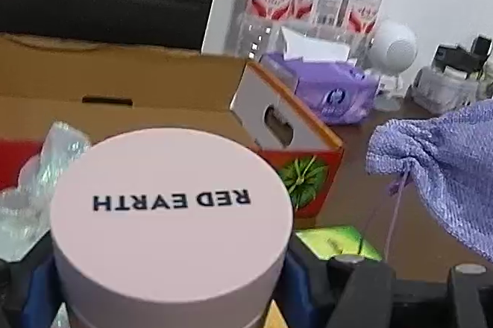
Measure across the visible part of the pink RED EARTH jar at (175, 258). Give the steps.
Actual size: about 4.6 cm
Edge pixels: (55, 258), (283, 258)
Size in the image = 283 - 55 = 228 px
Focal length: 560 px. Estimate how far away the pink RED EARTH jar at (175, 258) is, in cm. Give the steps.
Depth = focal length * actual size / size in the image = 560 * 4.6 / 228 = 11.3 cm
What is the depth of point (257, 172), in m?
0.126
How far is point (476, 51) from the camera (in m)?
0.893
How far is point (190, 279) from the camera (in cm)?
10.2
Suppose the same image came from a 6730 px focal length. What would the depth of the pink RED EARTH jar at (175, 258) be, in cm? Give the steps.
Depth = focal length * actual size / size in the image = 6730 * 4.6 / 228 = 135.8 cm
